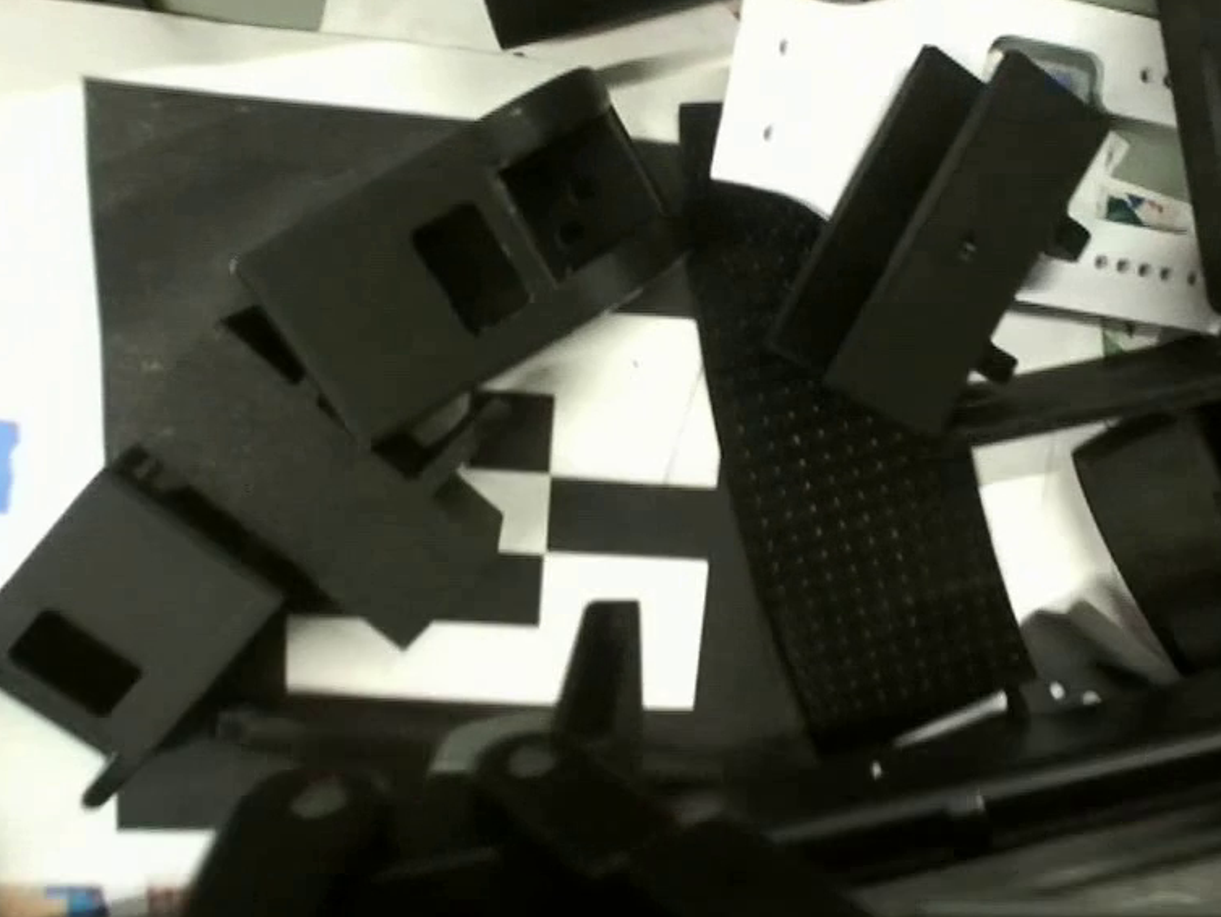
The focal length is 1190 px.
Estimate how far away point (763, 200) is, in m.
0.28
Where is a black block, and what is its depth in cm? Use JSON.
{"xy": [507, 234], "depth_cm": 23.5}
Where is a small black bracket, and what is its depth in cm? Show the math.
Pixel: (946, 226)
Edges: (862, 402), (1042, 70)
Size in the image = sqrt((1042 - 862)^2 + (402 - 70)^2) = 378 px
Physical size ≈ 7.7 cm
Distance from the camera = focal length * physical size / size in the image = 1190 * 7.7 / 378 = 24.2 cm
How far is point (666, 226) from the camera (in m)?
0.26
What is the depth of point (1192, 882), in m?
0.24
